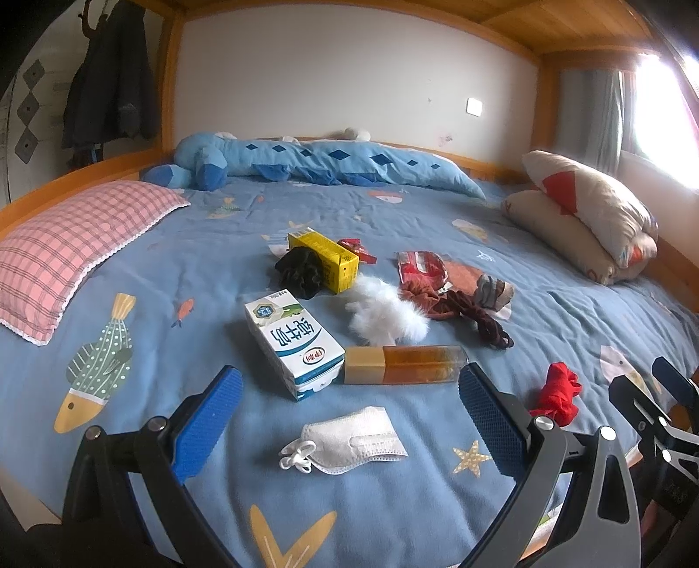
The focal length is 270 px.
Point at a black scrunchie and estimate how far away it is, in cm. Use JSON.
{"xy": [299, 273], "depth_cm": 35.9}
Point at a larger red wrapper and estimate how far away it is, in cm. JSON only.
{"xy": [420, 267], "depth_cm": 45.2}
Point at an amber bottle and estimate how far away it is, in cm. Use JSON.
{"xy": [404, 370], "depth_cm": 23.3}
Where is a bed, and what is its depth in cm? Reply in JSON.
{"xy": [568, 315], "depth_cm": 35.5}
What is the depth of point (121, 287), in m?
0.307
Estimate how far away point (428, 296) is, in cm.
31.3
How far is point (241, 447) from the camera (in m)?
0.175
